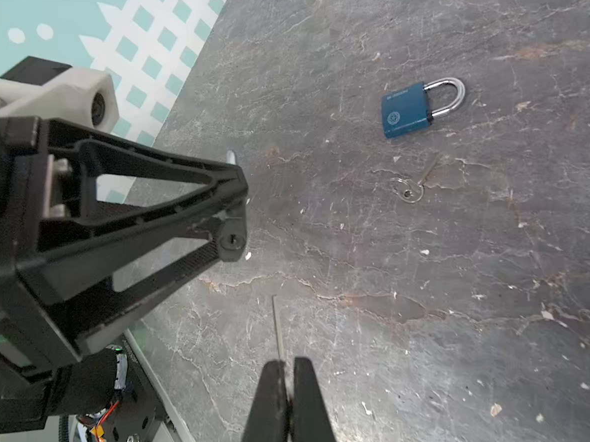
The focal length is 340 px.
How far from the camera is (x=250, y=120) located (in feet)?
1.363

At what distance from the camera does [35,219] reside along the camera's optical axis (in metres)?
0.101

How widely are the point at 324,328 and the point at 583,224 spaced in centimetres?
17.3

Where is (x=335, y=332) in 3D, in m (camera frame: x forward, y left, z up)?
(0.258, -0.030, -0.077)

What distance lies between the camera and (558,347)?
0.592 ft

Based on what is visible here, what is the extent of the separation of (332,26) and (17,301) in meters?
0.382

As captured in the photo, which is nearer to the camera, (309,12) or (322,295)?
(322,295)

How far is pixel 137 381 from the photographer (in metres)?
0.371

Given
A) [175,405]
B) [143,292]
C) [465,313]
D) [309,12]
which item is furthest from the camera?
[309,12]

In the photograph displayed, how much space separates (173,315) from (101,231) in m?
0.299

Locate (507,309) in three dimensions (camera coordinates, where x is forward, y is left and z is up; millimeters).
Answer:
(198, -121, -47)

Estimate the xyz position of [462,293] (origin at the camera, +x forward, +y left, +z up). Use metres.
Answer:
(0.214, -0.104, -0.041)

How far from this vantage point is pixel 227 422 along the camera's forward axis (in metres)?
0.293

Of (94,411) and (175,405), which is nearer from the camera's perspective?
(175,405)

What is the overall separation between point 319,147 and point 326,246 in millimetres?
97

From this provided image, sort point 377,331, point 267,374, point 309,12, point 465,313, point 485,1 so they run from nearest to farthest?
1. point 267,374
2. point 465,313
3. point 377,331
4. point 485,1
5. point 309,12

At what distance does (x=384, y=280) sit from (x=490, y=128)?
0.409ft

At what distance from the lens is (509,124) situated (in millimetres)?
226

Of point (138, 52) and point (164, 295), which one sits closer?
point (164, 295)

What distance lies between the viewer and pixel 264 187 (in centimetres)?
35.9

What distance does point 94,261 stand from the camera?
4.26 inches

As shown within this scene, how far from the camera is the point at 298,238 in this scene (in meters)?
0.309

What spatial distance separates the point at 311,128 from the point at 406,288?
0.182 m
